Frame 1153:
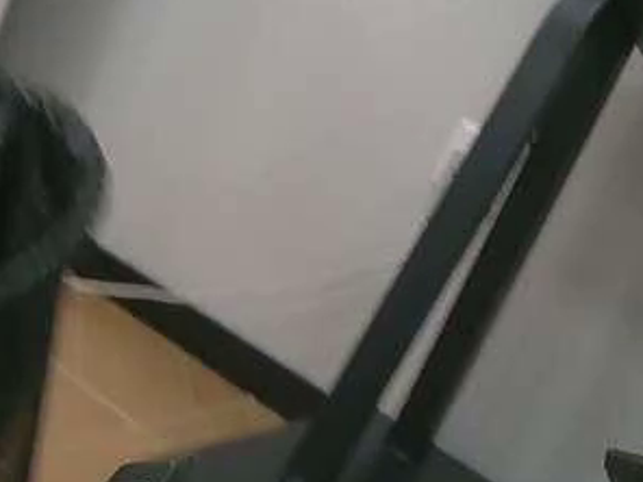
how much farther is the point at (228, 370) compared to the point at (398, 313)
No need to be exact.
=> 0.40 metres
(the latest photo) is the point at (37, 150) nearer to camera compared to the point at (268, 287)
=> Yep
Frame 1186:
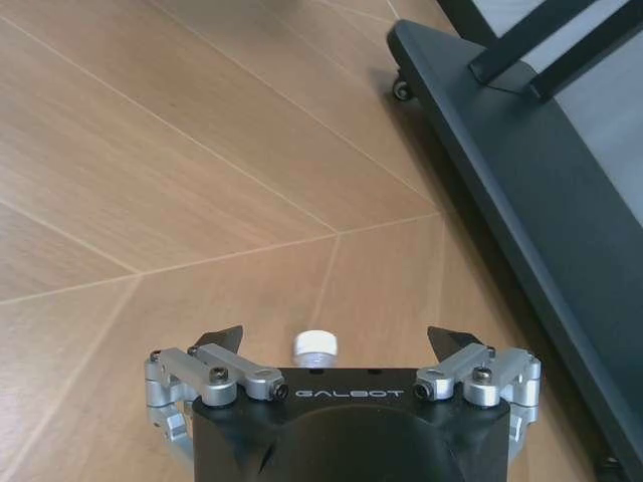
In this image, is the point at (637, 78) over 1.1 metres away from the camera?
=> Nope
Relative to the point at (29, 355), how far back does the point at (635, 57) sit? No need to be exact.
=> 0.45 metres
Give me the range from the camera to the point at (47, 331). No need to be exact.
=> 0.22 metres
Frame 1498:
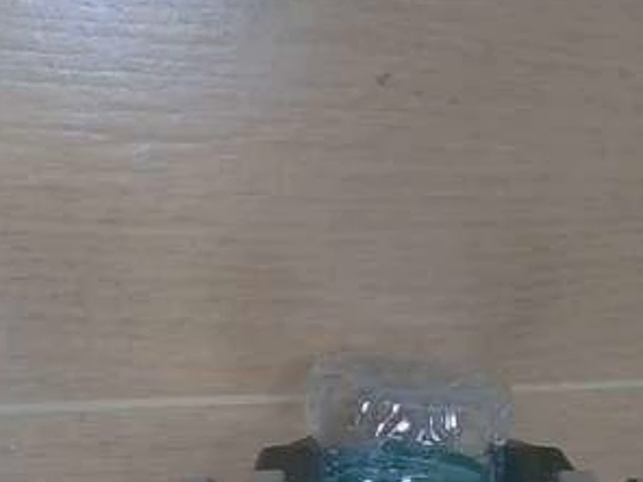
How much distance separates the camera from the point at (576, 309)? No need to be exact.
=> 0.26 metres
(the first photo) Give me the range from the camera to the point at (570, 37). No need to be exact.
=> 0.69 metres
